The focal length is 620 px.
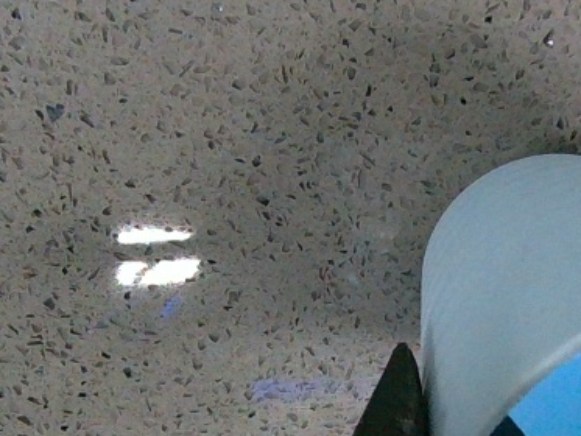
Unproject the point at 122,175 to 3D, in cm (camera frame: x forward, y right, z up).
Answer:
(15.0, -3.9, 1.0)

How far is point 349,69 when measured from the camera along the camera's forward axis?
149 mm

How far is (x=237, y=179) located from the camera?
0.152 metres

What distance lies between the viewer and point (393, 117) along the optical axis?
0.495 ft

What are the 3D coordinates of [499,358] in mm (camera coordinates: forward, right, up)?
(69, 24, -16)

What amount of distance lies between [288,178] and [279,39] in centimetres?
3.2

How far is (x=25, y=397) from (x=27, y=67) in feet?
0.259

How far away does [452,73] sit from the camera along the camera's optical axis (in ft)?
0.491

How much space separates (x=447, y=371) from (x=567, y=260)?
0.021 metres

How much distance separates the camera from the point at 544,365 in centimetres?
6.2

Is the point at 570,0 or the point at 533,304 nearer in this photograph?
the point at 533,304

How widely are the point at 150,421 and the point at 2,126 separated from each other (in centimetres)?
7.9

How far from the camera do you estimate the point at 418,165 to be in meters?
0.153

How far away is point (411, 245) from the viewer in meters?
0.156

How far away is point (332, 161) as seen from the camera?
0.152 meters

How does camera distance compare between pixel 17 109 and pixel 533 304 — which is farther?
pixel 17 109

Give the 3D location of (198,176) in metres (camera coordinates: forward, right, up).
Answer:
(0.151, -0.021, 0.010)

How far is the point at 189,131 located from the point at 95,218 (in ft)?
0.099

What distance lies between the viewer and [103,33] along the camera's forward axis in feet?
0.476

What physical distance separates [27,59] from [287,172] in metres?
0.062
